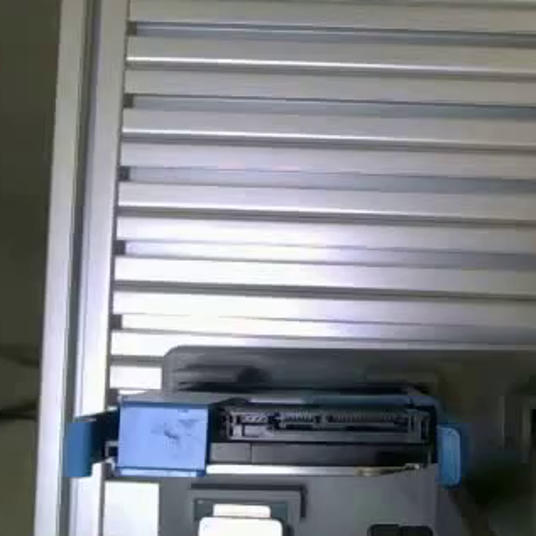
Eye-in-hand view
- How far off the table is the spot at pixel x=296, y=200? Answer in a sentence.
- The spot at pixel x=296, y=200 is 0.0 centimeters above the table.
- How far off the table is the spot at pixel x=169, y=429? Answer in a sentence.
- Relative to the table, the height of the spot at pixel x=169, y=429 is 16.3 centimeters.
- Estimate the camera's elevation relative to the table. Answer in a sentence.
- The camera is 35.7 centimeters above the table.
